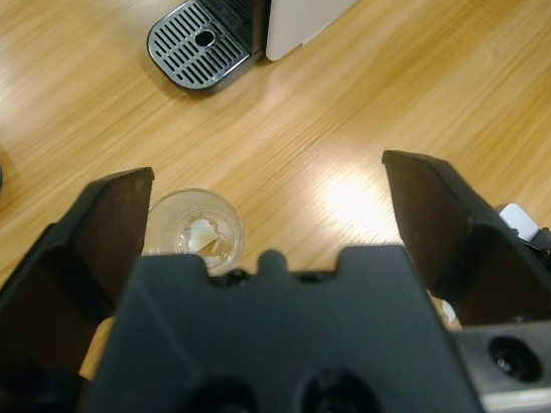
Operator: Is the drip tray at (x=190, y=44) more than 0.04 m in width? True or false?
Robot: true
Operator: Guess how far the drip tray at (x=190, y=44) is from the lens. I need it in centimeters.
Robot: 28.8 cm
